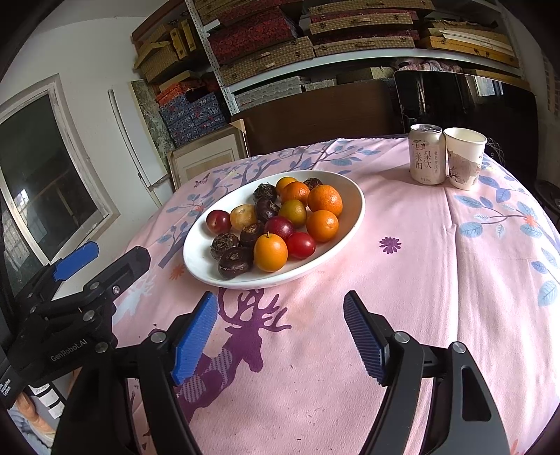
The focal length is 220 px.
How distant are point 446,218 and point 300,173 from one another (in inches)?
9.89

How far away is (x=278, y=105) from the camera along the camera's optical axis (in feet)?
3.32

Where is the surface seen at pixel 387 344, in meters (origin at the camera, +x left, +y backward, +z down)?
(-0.039, -0.065, 0.039)

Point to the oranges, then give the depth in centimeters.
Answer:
(324, 200), 25.3 centimeters

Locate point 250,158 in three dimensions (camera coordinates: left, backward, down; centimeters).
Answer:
(9.6, -64.0, -25.3)

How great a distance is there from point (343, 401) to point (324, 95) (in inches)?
45.98

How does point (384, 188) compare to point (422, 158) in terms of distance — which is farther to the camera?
point (384, 188)

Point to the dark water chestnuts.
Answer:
(235,261)

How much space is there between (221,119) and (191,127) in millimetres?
254

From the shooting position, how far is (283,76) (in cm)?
96.3

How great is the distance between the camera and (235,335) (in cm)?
19.7

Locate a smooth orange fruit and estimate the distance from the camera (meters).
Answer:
[270, 252], 0.214 meters

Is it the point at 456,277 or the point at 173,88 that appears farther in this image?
the point at 173,88

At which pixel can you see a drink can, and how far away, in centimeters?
(426, 154), 25.0 centimeters

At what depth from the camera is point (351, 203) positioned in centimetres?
26.7

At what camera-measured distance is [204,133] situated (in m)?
1.32

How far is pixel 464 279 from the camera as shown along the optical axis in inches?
5.93

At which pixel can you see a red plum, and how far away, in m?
(218, 221), 0.311 m

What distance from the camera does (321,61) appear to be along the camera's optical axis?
0.80 metres

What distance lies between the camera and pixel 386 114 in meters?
0.85

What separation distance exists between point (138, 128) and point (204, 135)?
1.737 feet

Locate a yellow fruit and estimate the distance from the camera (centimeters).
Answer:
(243,216), 30.0 centimeters

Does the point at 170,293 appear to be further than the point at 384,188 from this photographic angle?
No
